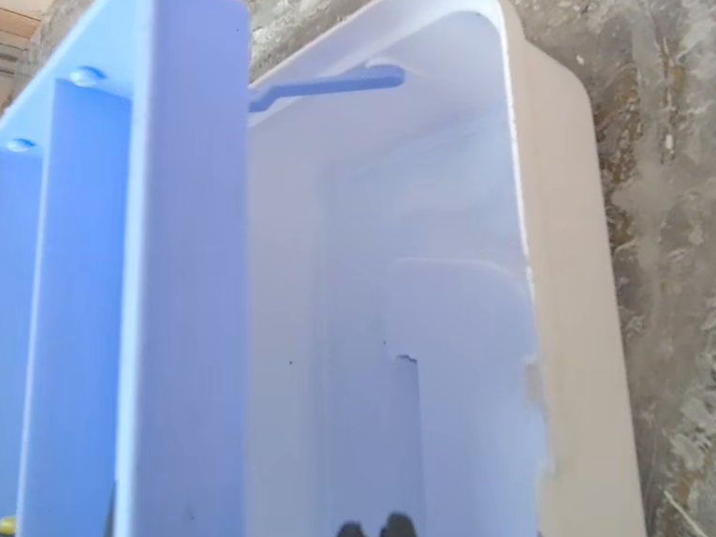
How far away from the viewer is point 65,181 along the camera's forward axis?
0.163 m

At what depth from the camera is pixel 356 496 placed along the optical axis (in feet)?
0.778

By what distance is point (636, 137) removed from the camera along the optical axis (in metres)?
0.167

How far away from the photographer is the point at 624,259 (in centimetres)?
17.0

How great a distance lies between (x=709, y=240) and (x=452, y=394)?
89 millimetres

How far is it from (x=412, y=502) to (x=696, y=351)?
0.343 feet

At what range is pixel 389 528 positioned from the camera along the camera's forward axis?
9.3cm

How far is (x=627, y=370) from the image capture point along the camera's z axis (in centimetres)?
16.8

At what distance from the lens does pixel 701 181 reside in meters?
0.155

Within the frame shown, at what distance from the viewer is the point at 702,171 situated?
0.508ft

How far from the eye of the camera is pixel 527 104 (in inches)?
5.21

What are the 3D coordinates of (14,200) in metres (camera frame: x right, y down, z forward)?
(-0.108, -0.021, 0.197)

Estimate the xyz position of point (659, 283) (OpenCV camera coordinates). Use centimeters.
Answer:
(7.7, 0.3, 16.2)

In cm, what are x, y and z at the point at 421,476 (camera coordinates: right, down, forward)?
(2.1, 6.3, 21.5)
